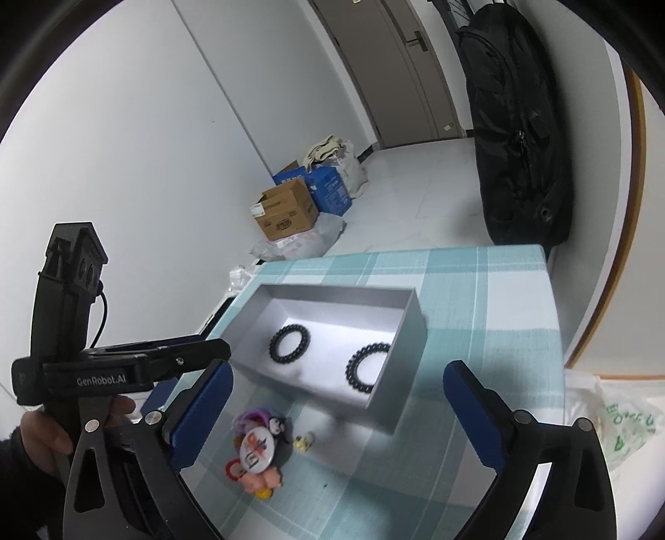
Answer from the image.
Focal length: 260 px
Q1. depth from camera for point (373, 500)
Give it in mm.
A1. 133

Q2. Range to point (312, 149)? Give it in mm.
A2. 1393

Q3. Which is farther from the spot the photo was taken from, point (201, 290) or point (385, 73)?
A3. point (385, 73)

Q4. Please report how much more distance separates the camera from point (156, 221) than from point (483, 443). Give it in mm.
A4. 787

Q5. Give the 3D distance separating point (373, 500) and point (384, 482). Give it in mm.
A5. 16

